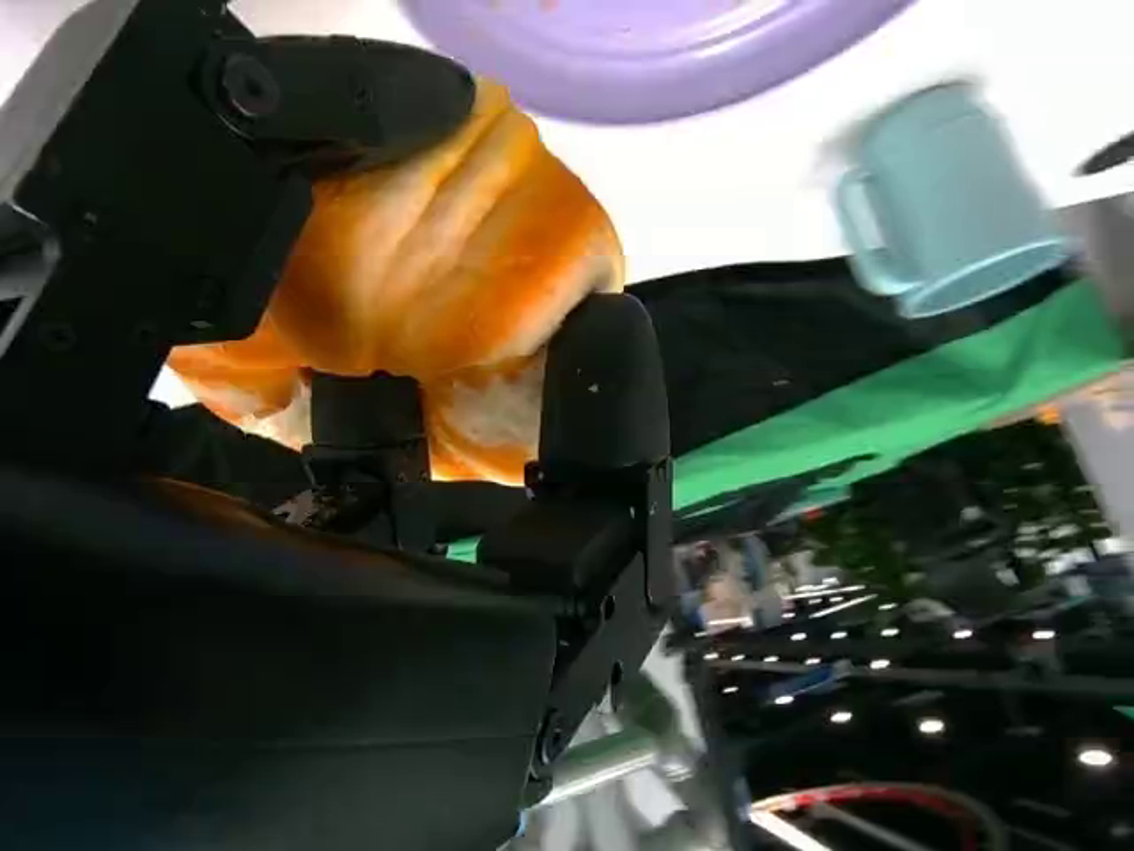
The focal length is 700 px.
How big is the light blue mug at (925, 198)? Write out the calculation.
Actual size ≈ 11.3 cm
Edge pixels: (877, 116), (984, 298)
Apparent size = √((984 - 877)² + (298 - 116)²) = 211 px
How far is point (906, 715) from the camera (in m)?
2.495
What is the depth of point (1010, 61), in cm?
34.2
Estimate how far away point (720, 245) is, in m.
0.456
